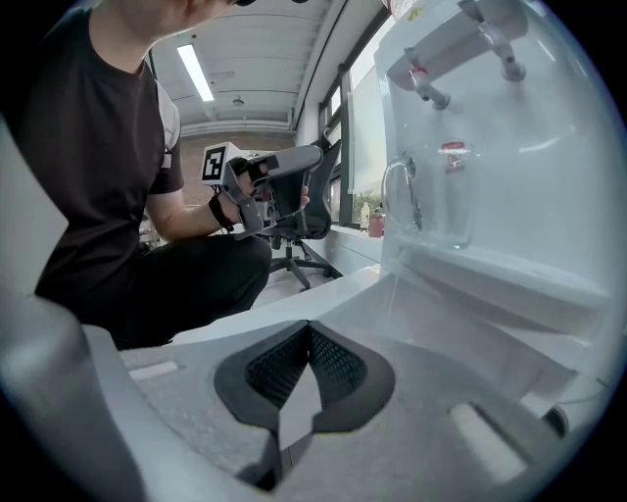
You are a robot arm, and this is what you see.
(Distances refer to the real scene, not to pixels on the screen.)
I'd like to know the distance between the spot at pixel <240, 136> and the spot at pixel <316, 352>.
466.2 centimetres.

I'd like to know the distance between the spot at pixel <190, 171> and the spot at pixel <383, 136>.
437.9 centimetres.

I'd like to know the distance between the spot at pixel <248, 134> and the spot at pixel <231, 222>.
439.0 centimetres.

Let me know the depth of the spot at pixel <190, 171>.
296.2 centimetres.

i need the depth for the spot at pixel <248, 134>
317.4 centimetres.

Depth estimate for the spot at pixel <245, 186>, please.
20.7 centimetres.

